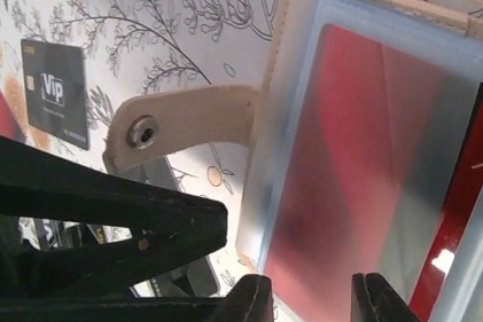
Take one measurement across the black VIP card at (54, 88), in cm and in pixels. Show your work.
Actual size ≈ 5.3 cm
Endpoints: (52, 43), (57, 136)
Apparent size = √((57 - 52)² + (136 - 43)²) = 93 px
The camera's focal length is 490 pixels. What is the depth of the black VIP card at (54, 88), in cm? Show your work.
Depth = focal length · actual size / apparent size = 490 · 5.3 / 93 = 27.9 cm
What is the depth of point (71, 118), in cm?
26.6
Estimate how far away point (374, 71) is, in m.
0.120
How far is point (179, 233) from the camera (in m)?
0.141
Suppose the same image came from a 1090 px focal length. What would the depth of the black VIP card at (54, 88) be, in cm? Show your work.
Depth = focal length · actual size / apparent size = 1090 · 5.3 / 93 = 62.1 cm
